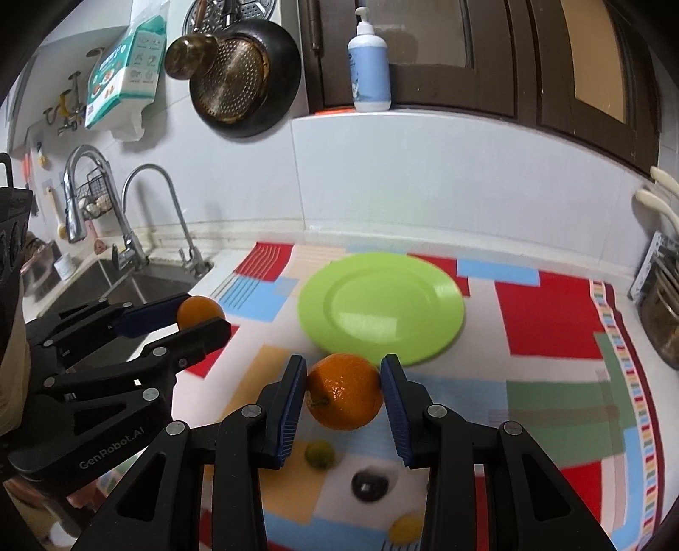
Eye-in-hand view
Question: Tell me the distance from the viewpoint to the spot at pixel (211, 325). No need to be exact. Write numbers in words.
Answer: thirteen centimetres

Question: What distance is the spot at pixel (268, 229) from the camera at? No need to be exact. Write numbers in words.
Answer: forty-nine centimetres

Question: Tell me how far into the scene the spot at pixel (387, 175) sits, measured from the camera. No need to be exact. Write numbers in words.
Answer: thirty-seven centimetres

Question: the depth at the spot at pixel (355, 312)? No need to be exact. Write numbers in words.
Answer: thirty-four centimetres

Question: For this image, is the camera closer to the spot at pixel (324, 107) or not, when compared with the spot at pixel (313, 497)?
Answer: no

